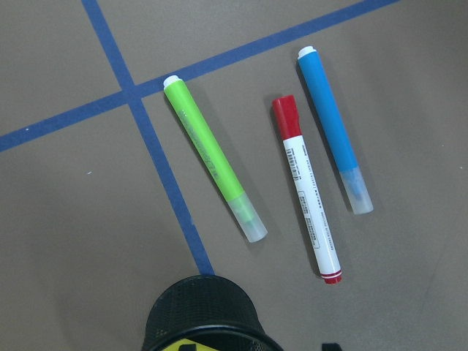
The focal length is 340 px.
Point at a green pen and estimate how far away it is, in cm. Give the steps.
Pixel: (176, 91)
Opposite edges: (168, 77), (259, 240)
Span in pixels = √((259 − 168)² + (240 − 77)²) = 187 px
Physical span ≈ 13.3 cm
Distance from the camera = focal length × physical span ÷ span in pixels = 340 × 13.3 ÷ 187 = 24.2 cm
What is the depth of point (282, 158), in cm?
26.2
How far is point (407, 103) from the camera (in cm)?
27.7
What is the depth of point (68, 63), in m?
0.241
